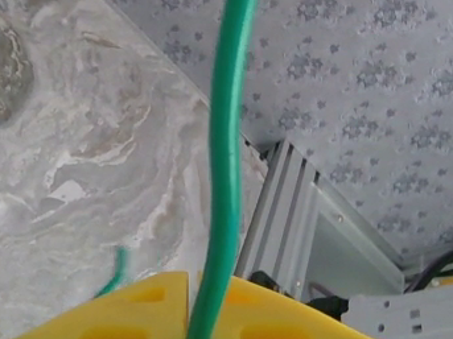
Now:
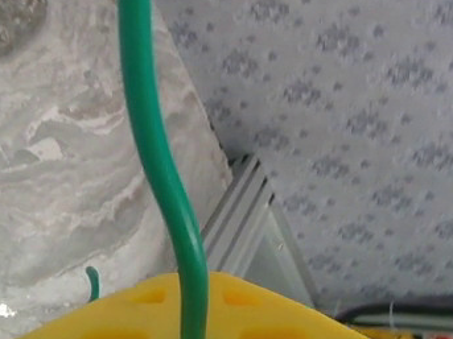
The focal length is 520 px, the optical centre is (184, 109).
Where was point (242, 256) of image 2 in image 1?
[301, 239]
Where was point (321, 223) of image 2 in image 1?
[374, 184]
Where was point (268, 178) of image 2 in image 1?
[306, 158]
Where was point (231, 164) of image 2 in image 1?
[265, 156]
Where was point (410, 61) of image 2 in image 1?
[390, 0]
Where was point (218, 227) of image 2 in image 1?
[266, 218]
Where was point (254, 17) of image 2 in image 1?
hidden
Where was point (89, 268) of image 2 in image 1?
hidden
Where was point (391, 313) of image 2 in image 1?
out of view
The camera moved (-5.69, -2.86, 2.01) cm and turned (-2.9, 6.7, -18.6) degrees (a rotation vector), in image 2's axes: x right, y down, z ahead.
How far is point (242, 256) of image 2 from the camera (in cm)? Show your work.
In image 1: (301, 239)
Lens distortion: small
Without the rotation = (301, 239) rotated by (2.9, -6.7, 18.6) degrees = (197, 230)
Disparity in x = 197 - 242 = -45 px
Pixels from centre = 197 - 184 = 13 px
Depth = (focal length * move right - pixels from centre * move ahead) / disparity = (520 * (-5.69) - 13 * 2.01) / (-45) = (-2958.8 - 26.13) / (-45) = -2984.93 / (-45) = 66.3 cm
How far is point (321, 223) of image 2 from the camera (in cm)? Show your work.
In image 1: (374, 184)
Lens distortion: small
Without the rotation = (374, 184) rotated by (2.9, -6.7, 18.6) degrees = (279, 201)
Disparity in x = 279 - 321 = -42 px
Pixels from centre = 279 - 184 = 95 px
Depth = (focal length * move right - pixels from centre * move ahead) / disparity = (520 * (-5.69) - 95 * 2.01) / (-42) = (-2958.8 - 190.95) / (-42) = -3149.75 / (-42) = 75.0 cm
